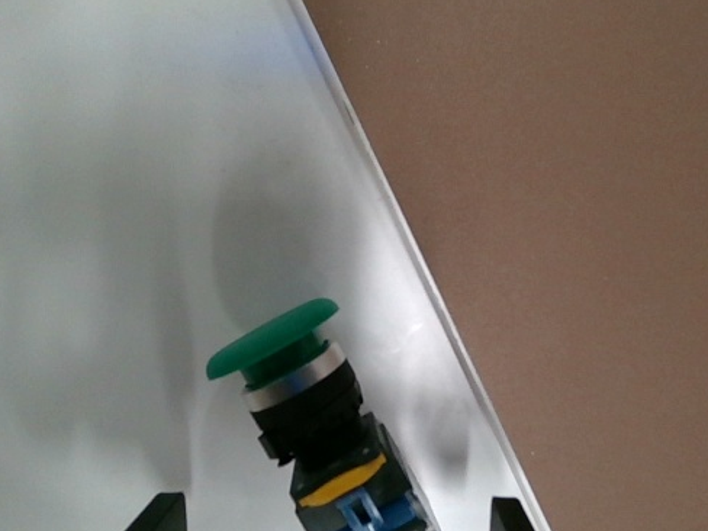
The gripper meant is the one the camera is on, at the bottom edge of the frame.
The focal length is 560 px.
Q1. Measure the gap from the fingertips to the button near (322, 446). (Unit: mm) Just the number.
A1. 34

